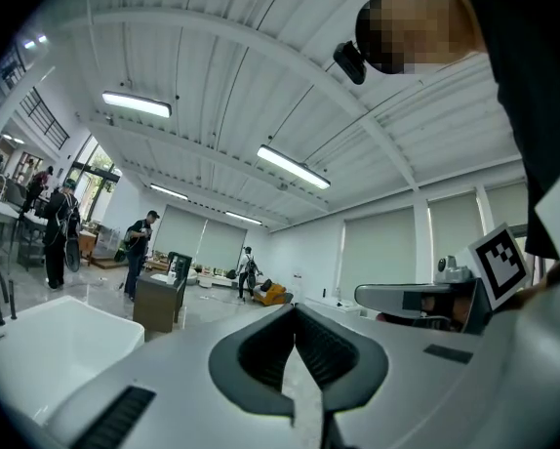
1. Quick one: how much further out is the point at (281, 251) than the point at (206, 174)?
(A) 95 cm
(B) 192 cm
(C) 135 cm
B
2. Quick one: how much further out is the point at (263, 212) than the point at (346, 136)?
(A) 485 cm
(B) 780 cm
(C) 301 cm
C
3. Quick one: how much further out is the point at (337, 211) than the point at (236, 160)?
(A) 109 cm
(B) 65 cm
B
4. At what distance from the camera does the point at (394, 237) appear?
(A) 138 cm
(B) 88 cm
(C) 217 cm
C
5. The point at (236, 160) and the point at (394, 237): distance?
(A) 316 cm
(B) 448 cm
A
